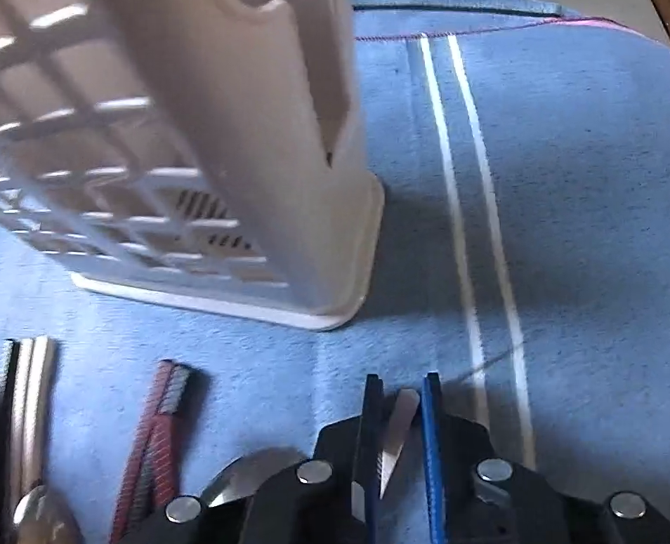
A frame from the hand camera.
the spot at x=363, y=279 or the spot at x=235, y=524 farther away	spot at x=363, y=279
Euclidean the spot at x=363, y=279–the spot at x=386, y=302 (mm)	11
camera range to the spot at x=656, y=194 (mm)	138
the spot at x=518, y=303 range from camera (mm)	136
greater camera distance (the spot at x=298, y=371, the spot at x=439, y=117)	spot at x=439, y=117
